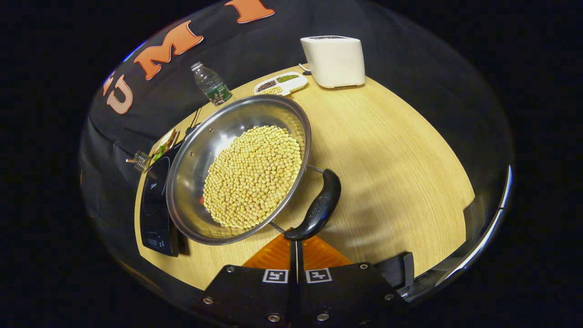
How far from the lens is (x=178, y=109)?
1.755 ft

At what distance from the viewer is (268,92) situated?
351 millimetres

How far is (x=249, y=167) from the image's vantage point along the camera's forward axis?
0.222 m

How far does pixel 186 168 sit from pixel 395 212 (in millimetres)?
342

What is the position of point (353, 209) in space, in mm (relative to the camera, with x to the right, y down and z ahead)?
(74, 58, 160)

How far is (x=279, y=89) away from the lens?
34.2 cm

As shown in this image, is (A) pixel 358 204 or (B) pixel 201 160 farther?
(B) pixel 201 160

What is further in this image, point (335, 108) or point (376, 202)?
point (335, 108)

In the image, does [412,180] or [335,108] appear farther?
[335,108]

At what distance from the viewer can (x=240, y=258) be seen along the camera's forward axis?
16.1 centimetres

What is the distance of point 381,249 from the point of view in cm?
12.1

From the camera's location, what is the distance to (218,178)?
0.752 feet

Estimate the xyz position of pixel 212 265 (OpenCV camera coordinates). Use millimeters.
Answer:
(-132, 184, 161)

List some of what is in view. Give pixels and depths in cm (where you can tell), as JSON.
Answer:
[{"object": "white toaster", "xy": [334, 59]}, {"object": "steel pot", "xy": [193, 157], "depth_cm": 23.7}, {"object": "black induction cooktop", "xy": [152, 205]}, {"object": "water bottle", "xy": [212, 84]}, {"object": "wooden table", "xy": [391, 150], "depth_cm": 18.1}]

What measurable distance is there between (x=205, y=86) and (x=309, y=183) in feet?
1.166

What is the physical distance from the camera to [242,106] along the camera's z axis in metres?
0.239

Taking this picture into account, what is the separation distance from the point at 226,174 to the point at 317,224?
0.183m

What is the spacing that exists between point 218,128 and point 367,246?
0.327 meters
